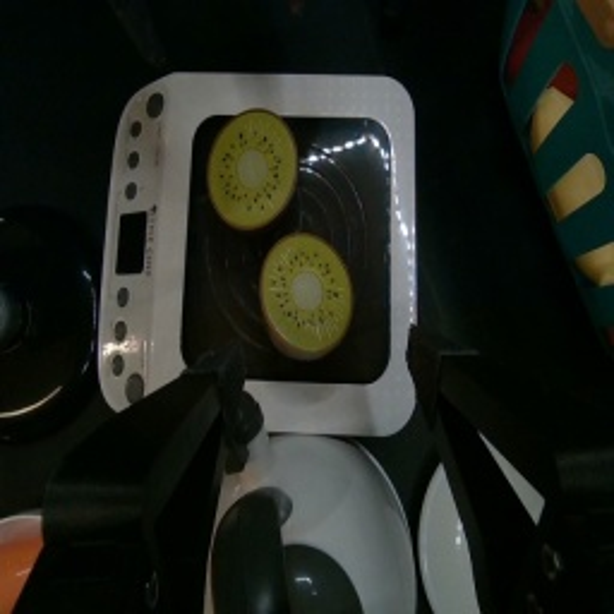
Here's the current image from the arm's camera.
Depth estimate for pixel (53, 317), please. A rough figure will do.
Roughly 21 cm.
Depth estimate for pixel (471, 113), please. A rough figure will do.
Roughly 24 cm.
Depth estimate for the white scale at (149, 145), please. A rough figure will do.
Roughly 22 cm.
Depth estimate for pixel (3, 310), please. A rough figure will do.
Roughly 20 cm.
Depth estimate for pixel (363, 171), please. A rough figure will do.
Roughly 21 cm.
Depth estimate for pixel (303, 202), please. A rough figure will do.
Roughly 21 cm.
